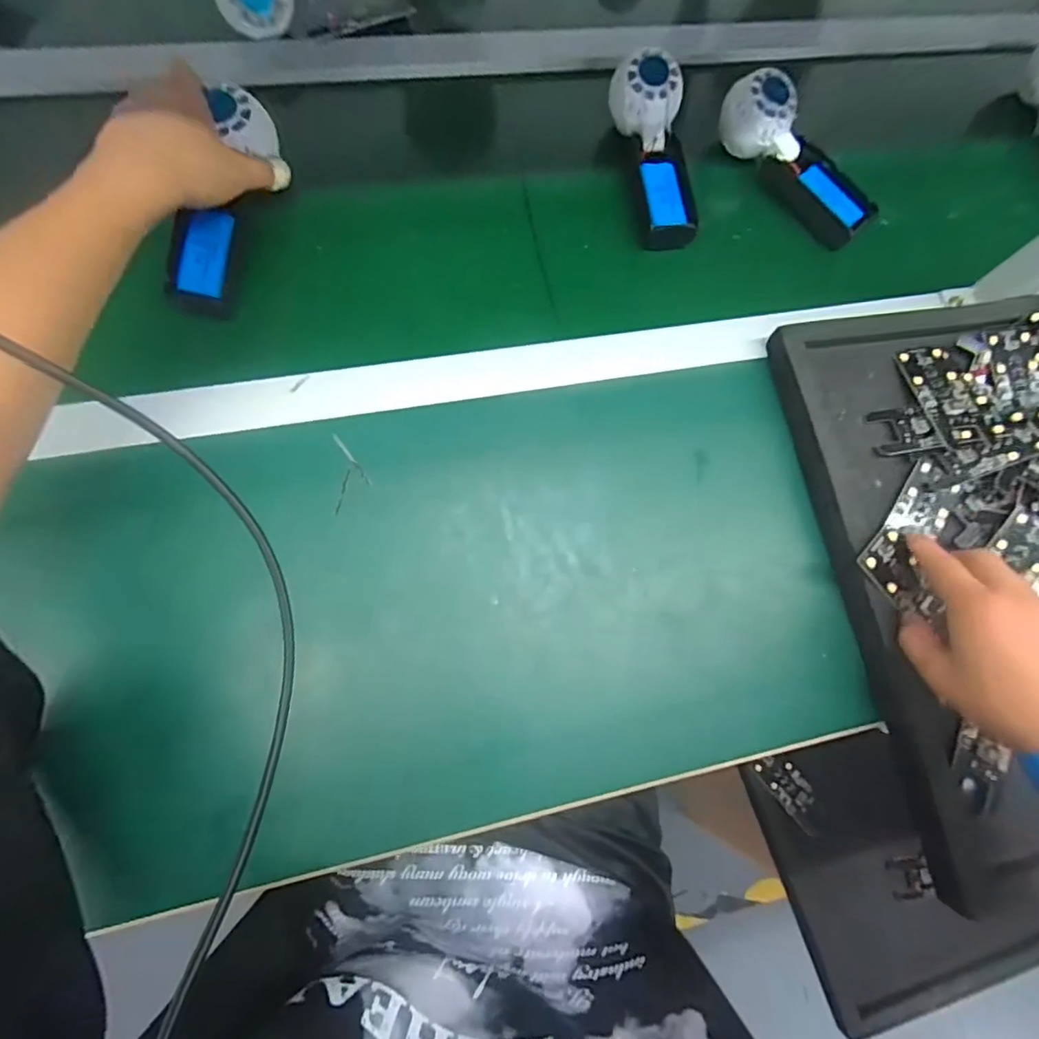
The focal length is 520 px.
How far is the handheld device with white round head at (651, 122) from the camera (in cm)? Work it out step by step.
Opposite edges: (641, 49), (661, 250)
Physical size ~ 17.9 cm
Size in the image = sqrt((661 - 641)**2 + (250 - 49)**2) = 202 px
Depth = focal length * physical size / size in the image = 520 * 17.9 / 202 = 46.1 cm
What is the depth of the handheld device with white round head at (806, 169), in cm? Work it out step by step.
Opposite edges: (735, 81), (844, 245)
Physical size ~ 18.3 cm
Size in the image = sqrt((844 - 735)**2 + (245 - 81)**2) = 197 px
Depth = focal length * physical size / size in the image = 520 * 18.3 / 197 = 48.3 cm
